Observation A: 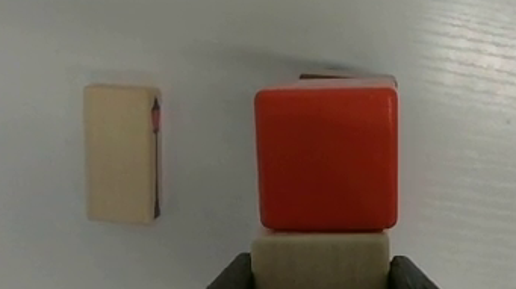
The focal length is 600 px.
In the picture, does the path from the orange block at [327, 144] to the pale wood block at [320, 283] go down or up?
down
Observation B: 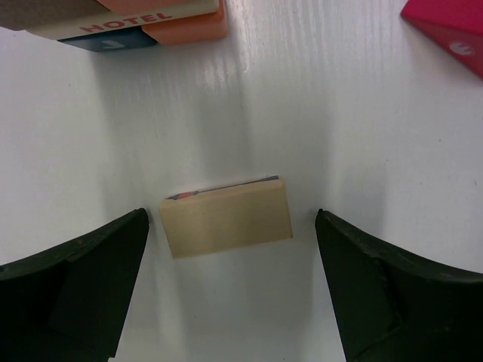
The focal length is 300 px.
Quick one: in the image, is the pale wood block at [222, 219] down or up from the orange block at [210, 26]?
down
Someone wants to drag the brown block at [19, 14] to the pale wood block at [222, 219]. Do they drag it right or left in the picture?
right
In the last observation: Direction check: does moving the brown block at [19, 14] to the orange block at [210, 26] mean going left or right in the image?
right
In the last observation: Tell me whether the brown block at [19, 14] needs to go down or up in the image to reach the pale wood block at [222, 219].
down
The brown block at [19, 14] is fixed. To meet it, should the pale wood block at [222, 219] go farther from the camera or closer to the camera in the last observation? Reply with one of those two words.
closer
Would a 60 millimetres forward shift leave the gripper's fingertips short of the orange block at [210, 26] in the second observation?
no
